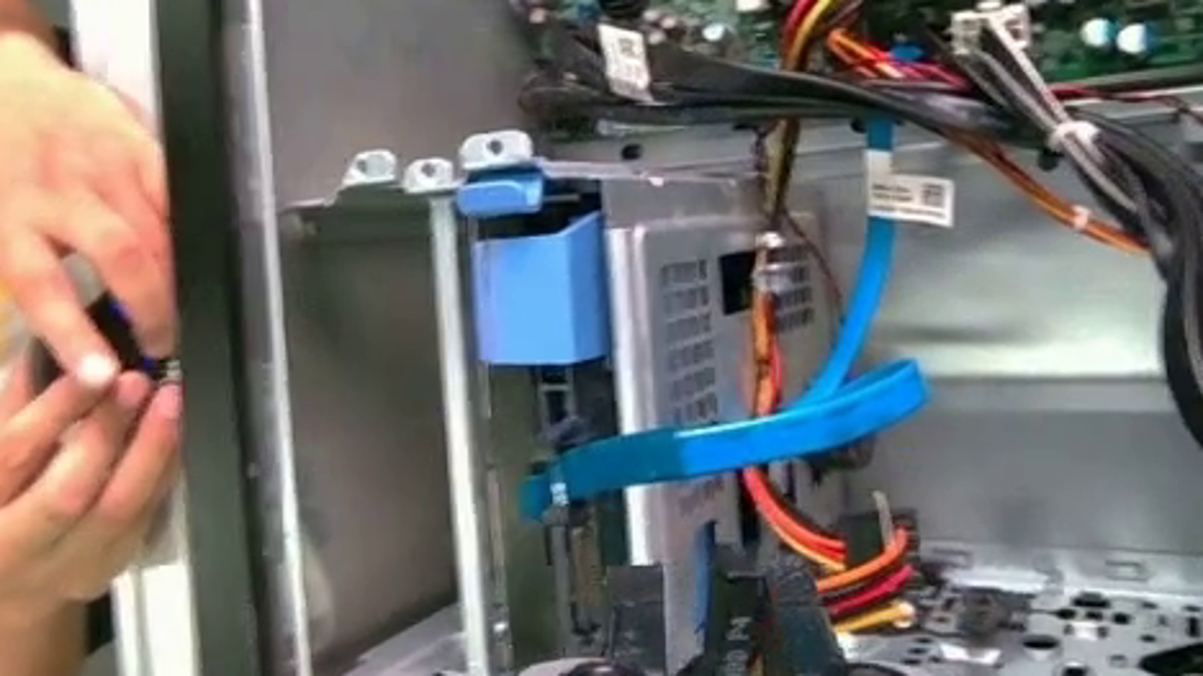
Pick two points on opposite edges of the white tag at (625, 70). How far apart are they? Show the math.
Physical size ≈ 1.9 cm
Edges: (621, 29), (629, 96)
Apparent size = sqrt((629 - 621)^2 + (96 - 29)^2) = 67 px
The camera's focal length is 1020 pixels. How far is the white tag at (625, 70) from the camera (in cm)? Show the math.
Distance = focal length * physical size / apparent size = 1020 * 1.9 / 67 = 28.9 cm
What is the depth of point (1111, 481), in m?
0.303
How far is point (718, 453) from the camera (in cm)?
16.4
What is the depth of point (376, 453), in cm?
28.0
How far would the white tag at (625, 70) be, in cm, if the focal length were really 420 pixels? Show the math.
Distance = focal length * physical size / apparent size = 420 * 1.9 / 67 = 11.9 cm
